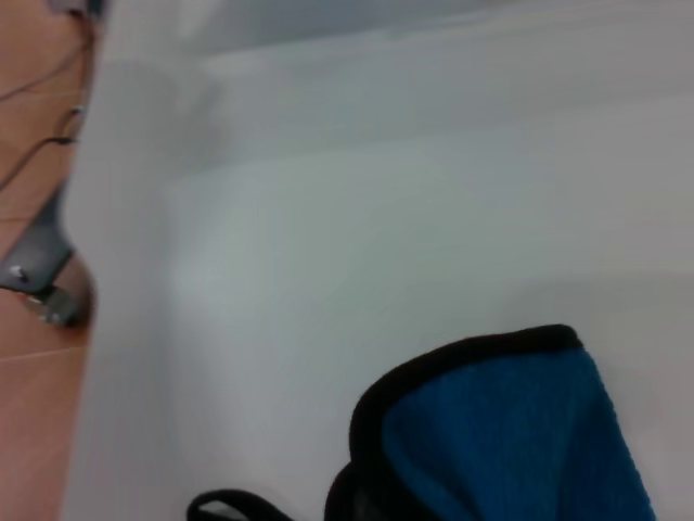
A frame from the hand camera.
**Along the viewing direction, how far away is the spot at (621, 256) in cm?**
about 28.9cm

**At what distance from the camera does the spot at (140, 191) appear in cm?**
about 34.4cm

**Estimate how far the spot at (328, 63) lies from the spot at (166, 327) in the physical scene. (Unit: cm)**
about 17.8cm

**Guess how far the spot at (368, 269) is from the lens. (Unit: cm)**
about 30.0cm

**Estimate the real-world distance between the spot at (606, 75) and the spot at (140, 191). (Unit: cm)**
about 25.4cm

